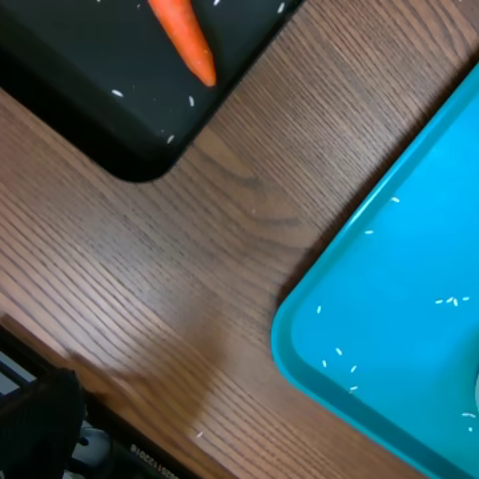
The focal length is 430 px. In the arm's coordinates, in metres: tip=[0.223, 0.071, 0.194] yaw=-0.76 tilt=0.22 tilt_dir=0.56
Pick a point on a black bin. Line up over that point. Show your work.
Black bin: pixel (101, 80)
Spot straight below the gripper: (271, 218)
Error right in the picture ~ -0.103 m
Error up in the picture ~ 0.087 m
Picture right, in the arm's axes = (cos(yaw), sin(yaw)) = (cos(-0.76), sin(-0.76)) = (0.725, -0.689)
Picture up, in the arm's axes = (-sin(yaw), cos(yaw)) = (0.689, 0.725)
Move = error right * picture right + error up * picture up = -0.103 * (0.725, -0.689) + 0.087 * (0.689, 0.725) = (-0.015, 0.134) m
Goal = tip + move = (0.223, 0.071) + (-0.015, 0.134) = (0.208, 0.205) m
Length of the move = sqrt((-0.015)**2 + 0.134**2) = 0.135 m
Lined up to begin with (within 0.02 m)? 0.135 >= 0.02, so no
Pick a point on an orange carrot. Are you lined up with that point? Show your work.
Orange carrot: pixel (181, 37)
Spot straight below the gripper: (271, 218)
Error right in the picture ~ -0.050 m
Error up in the picture ~ 0.107 m
Picture right, in the arm's axes = (cos(yaw), sin(yaw)) = (cos(-0.76), sin(-0.76)) = (0.725, -0.689)
Picture up, in the arm's axes = (-sin(yaw), cos(yaw)) = (0.689, 0.725)
Move = error right * picture right + error up * picture up = -0.050 * (0.725, -0.689) + 0.107 * (0.689, 0.725) = (0.037, 0.112) m
Goal = tip + move = (0.223, 0.071) + (0.037, 0.112) = (0.260, 0.183) m
Length of the move = sqrt(0.037**2 + 0.112**2) = 0.118 m
Lined up (within 0.02 m)? 0.118 >= 0.02, so no
